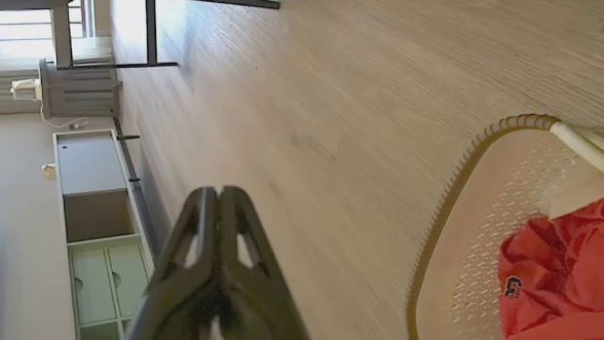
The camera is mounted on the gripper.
I'd like the distance from the camera to the point at x=63, y=114.
around 3523 mm

From the camera's point of view, is the point at x=313, y=270 more than 600 mm away? Return a boolean.
true

Depth estimate for the point at x=350, y=114, please.
around 885 mm

Say whether the point at x=394, y=111 sits closer to the lens than the point at x=330, y=178 does. Return a boolean.
true

How far off is the point at x=97, y=158 from whoever took this picture?
around 2634 mm

Find the distance between the point at x=379, y=81 and the camera.
around 794 mm

